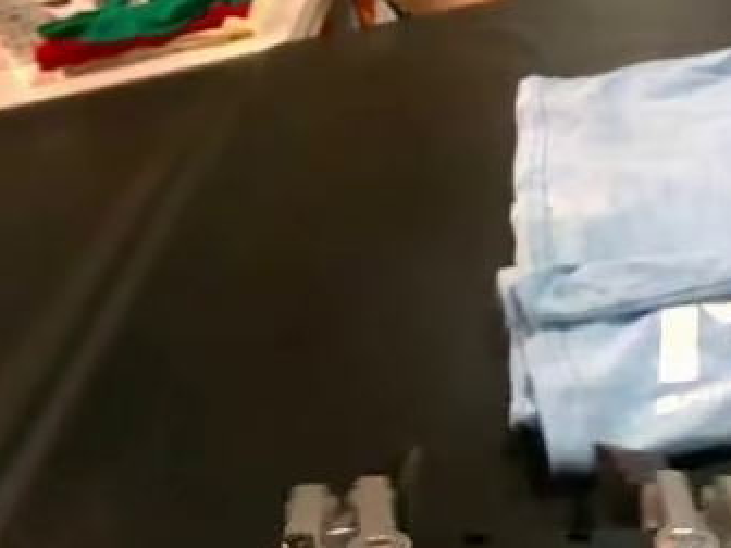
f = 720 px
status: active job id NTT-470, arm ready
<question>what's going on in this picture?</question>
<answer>a blurry view past metallic gripper tips shows a light blue garment on a dark surface, with more colorful fabric in a pale container at the top left.</answer>
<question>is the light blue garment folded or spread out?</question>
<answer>it's folded, with its layers stacked on each other.</answer>
<question>delta depth the desk at (177,283) vs the spot at pixel (688,427), in cm? Roughly is fine.</question>
<answer>19</answer>
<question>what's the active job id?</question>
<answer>NTT-470</answer>
<question>Give me the depth of the spot at pixel (333,325). I need it in cm. Roughly is fine.</question>
<answer>36</answer>
<question>Estimate, in the real 3D scene, the distance from the spot at pixel (688,427) to the desk at (177,283). I need it in cm. Roughly is fine.</question>
<answer>30</answer>
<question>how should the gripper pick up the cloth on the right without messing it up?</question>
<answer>slide under it or pinch its layers together gently, keeping it level so it doesn't come undone.</answer>
<question>The spot at pixel (246,179) or the spot at pixel (444,205), which one's closer?</question>
<answer>spot at pixel (444,205)</answer>
